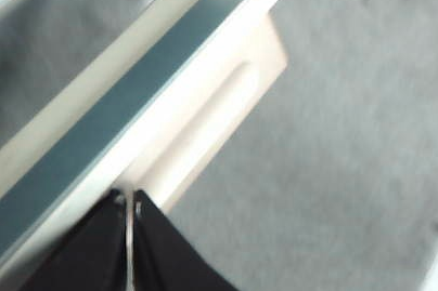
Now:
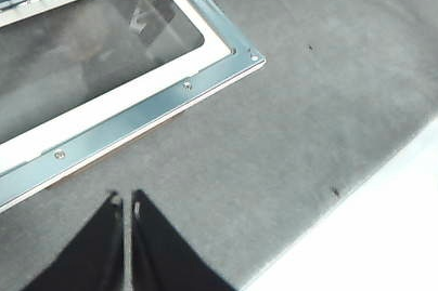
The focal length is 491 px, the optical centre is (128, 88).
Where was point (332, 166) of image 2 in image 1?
[427, 188]
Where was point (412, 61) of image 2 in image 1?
out of view
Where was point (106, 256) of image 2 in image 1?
on the gripper
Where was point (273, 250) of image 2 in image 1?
out of view
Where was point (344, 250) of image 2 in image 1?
out of view
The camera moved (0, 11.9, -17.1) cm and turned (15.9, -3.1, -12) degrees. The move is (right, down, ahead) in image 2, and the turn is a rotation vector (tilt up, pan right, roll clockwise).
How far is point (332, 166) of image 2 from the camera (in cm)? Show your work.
Same point in image 1: (427, 188)
Lens distortion: small
Corrected for the turn = (427, 188) rotated by (-15.9, 3.1, 12) degrees = (458, 426)
Disparity in y = 426 − 166 = 260 px
Pixels from centre = 426 − 88 = 338 px
Depth = (focal length × move down − pixels from centre × move ahead) / disparity = (491 × 11.9 − 338 × (-17.1)) / 260 = (5842.9 − (-5779.8)) / 260 = 11622.7 / 260 = 44.7 cm
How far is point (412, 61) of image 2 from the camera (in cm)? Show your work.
Same point in image 1: out of view, so can't triangulate
Depth ≈ 55.5 cm
